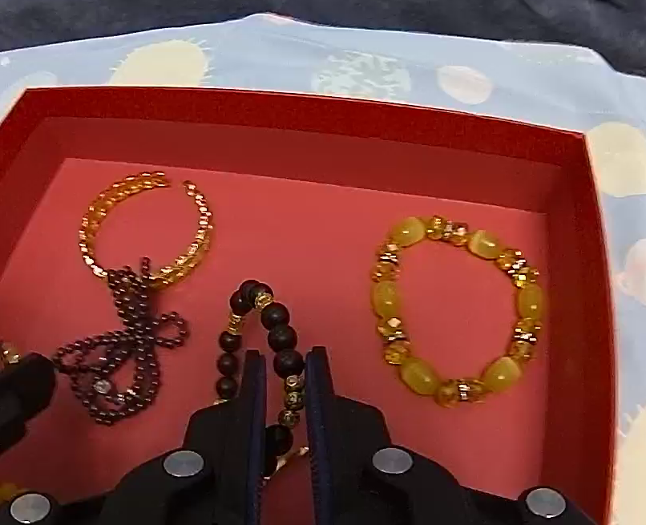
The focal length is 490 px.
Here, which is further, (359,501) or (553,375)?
(553,375)

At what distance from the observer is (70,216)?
0.688ft

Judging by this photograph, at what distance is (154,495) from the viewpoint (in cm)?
6.9

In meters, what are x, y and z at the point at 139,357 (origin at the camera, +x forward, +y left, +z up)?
(0.170, 0.066, -0.035)

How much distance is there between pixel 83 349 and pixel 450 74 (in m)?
0.219

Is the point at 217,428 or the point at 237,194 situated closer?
the point at 217,428

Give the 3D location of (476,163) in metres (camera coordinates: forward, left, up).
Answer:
(0.182, -0.059, 0.037)

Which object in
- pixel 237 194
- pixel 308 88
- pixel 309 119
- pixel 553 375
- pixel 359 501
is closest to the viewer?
pixel 359 501

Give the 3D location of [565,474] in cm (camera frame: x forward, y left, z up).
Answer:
(12.7, -7.4, -6.3)

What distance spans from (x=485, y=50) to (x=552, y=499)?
0.249 m

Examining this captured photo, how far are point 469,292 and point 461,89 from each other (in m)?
0.115

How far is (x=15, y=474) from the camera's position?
151 mm

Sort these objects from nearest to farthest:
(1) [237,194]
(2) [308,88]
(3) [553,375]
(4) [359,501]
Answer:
(4) [359,501]
(3) [553,375]
(1) [237,194]
(2) [308,88]

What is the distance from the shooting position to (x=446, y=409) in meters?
0.161

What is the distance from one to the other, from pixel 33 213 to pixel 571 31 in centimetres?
69.5

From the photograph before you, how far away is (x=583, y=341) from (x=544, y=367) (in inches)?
1.15

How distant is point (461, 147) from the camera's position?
17.7 centimetres

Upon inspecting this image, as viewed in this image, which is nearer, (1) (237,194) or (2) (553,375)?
(2) (553,375)

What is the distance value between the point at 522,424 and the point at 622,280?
2.98 inches

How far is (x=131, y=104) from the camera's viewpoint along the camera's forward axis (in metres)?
0.189

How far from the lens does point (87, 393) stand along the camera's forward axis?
163mm

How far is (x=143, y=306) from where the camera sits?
176 millimetres

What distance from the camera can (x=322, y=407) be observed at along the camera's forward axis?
0.316 ft
